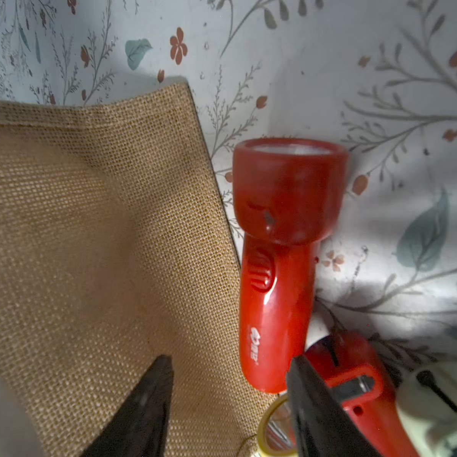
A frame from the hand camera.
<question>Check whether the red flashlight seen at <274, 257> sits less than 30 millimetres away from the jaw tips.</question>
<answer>No.</answer>
